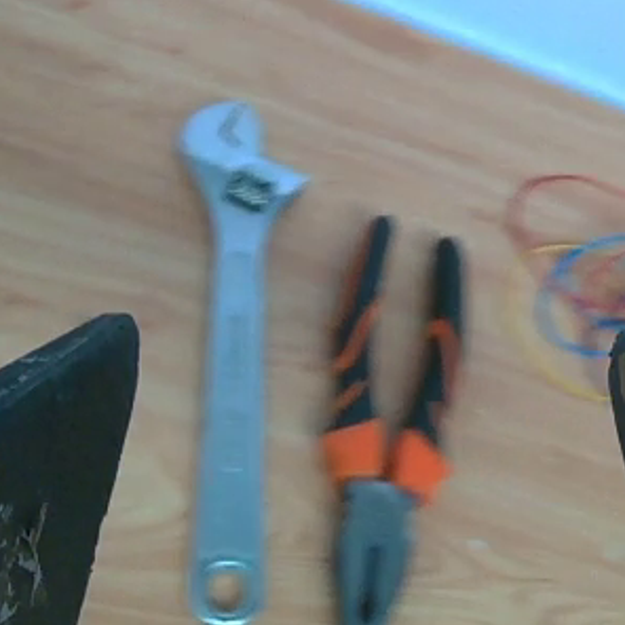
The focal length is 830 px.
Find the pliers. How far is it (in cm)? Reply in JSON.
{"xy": [383, 486], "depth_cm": 32.9}
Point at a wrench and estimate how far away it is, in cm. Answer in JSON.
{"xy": [245, 188], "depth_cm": 39.8}
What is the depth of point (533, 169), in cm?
48.4
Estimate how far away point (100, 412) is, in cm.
13.1
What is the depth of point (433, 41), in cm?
52.4
